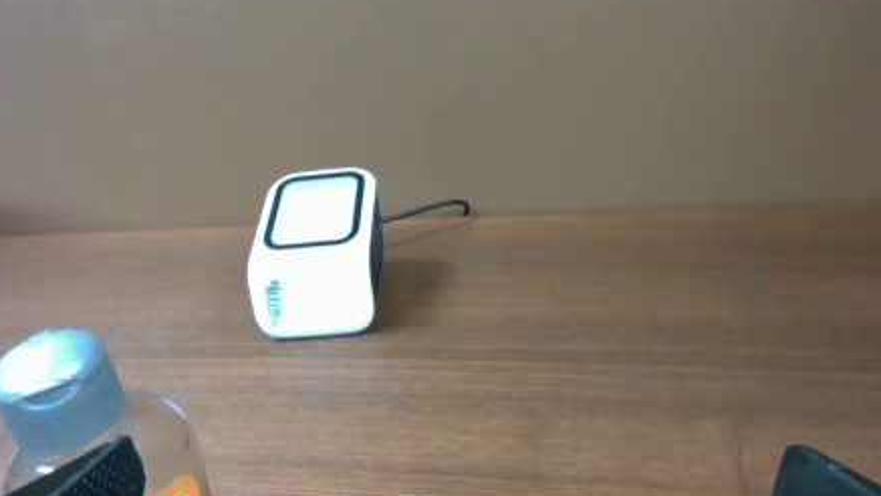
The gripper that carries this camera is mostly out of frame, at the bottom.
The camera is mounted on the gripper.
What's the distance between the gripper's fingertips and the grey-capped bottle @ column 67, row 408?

about 12.9 centimetres

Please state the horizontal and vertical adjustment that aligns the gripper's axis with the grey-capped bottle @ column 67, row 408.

10.4 centimetres left, 4.2 centimetres down

